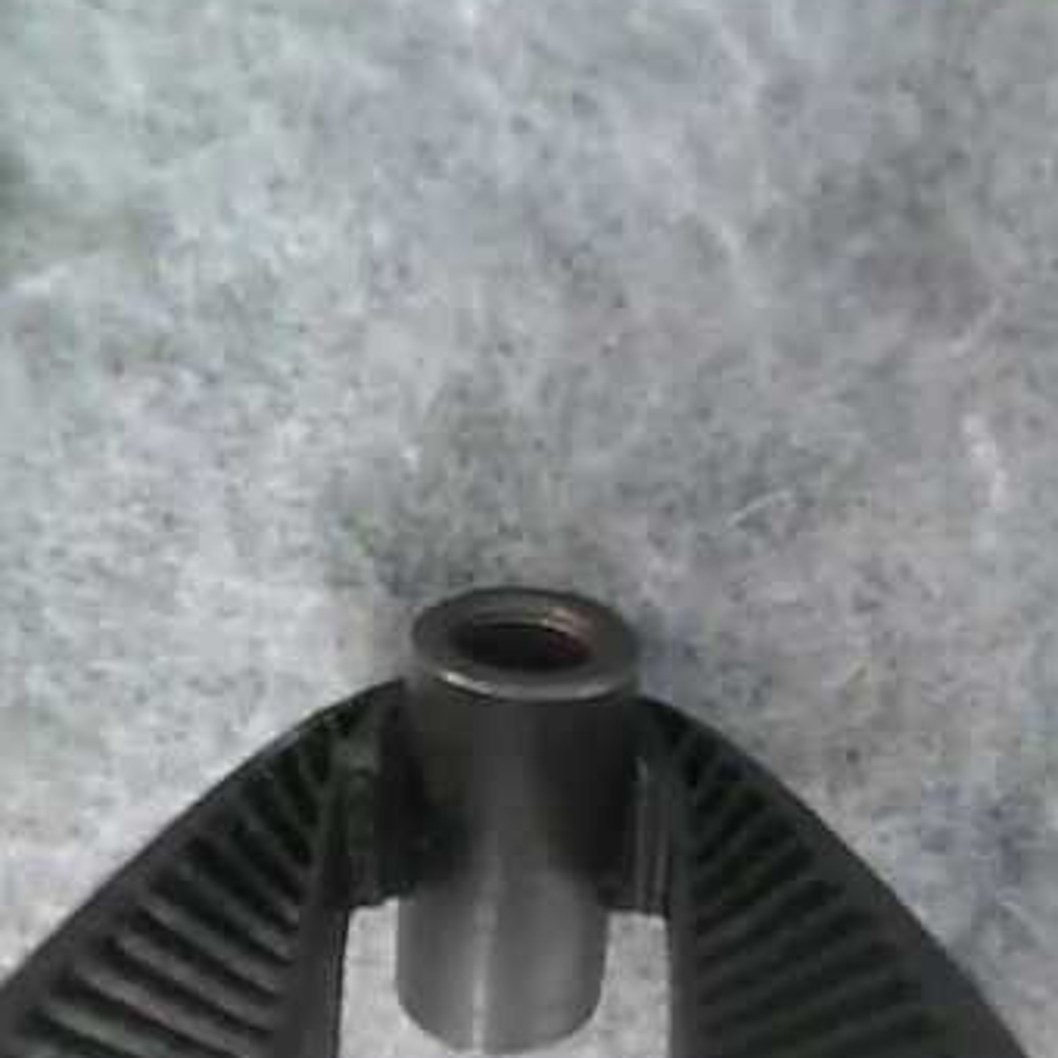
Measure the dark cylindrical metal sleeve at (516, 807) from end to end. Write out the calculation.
Physical size ≈ 3.8 cm
Edge pixels: (511, 1050), (522, 590)
Size in pixels = √((522 − 511)² + (1050 − 590)²) = 460 px
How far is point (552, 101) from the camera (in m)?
0.11
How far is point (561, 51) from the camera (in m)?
0.10
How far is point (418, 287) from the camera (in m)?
0.11
